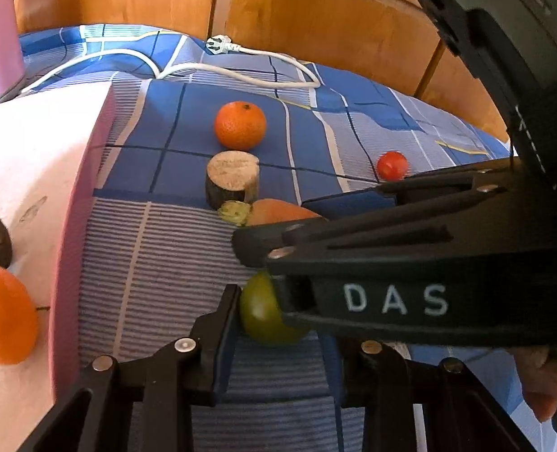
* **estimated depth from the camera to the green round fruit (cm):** 10.1
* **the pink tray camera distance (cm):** 8.8
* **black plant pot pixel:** not in view
